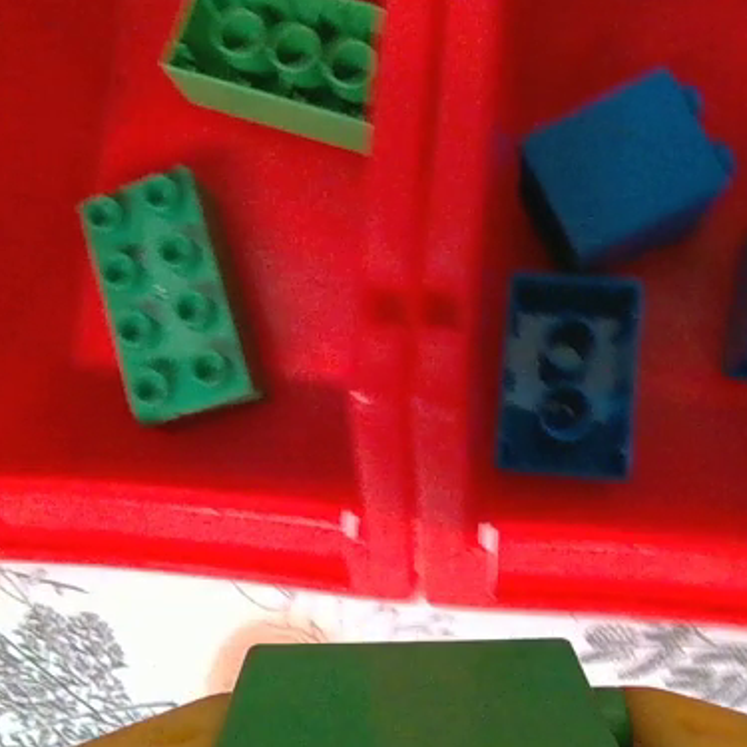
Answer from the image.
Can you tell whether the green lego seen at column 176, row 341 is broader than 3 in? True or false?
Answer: False.
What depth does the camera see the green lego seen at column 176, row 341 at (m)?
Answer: 0.200 m.
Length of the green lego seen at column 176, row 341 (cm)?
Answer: 6.4 cm.
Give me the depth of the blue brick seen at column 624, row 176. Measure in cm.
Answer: 17.6 cm.
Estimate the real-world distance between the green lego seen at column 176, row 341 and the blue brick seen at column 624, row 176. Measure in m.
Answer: 0.117 m.
